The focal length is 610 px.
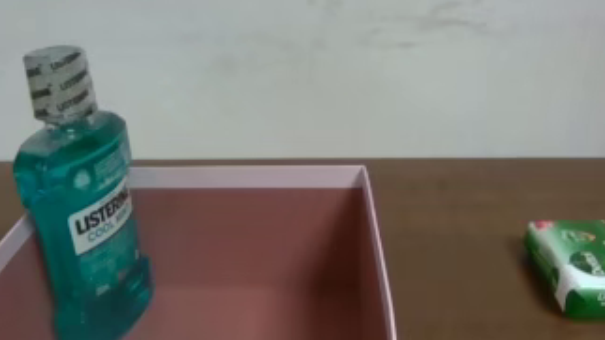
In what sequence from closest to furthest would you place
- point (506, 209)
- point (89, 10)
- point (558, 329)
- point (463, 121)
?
point (558, 329) → point (506, 209) → point (89, 10) → point (463, 121)

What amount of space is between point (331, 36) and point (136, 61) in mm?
192

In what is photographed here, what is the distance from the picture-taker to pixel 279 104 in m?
0.621

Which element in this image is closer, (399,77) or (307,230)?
(307,230)

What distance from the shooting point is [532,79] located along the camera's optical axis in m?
0.609

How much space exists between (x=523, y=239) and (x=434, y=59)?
8.01 inches

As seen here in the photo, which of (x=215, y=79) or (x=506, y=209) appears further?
(x=215, y=79)

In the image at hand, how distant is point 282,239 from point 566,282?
0.597ft

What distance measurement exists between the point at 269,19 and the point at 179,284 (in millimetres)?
281

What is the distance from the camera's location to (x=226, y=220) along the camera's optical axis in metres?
0.396

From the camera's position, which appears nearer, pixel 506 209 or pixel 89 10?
pixel 506 209

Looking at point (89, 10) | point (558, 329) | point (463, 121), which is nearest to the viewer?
point (558, 329)

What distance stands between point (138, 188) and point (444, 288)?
0.719 feet

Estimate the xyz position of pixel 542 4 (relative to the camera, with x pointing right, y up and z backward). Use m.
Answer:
(0.218, 0.149, -0.581)

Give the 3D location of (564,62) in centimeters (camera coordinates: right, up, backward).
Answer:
(24.8, 10.0, -60.2)

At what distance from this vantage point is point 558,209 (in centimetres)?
53.3

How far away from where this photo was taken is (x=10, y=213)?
0.531 m

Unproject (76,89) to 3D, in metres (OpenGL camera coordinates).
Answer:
(-0.115, 0.041, -0.309)

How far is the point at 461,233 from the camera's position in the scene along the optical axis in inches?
19.48

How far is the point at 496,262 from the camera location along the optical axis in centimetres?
45.6

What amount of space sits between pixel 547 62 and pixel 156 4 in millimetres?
374

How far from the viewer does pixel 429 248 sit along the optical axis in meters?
0.473

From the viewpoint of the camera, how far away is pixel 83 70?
1.028 feet
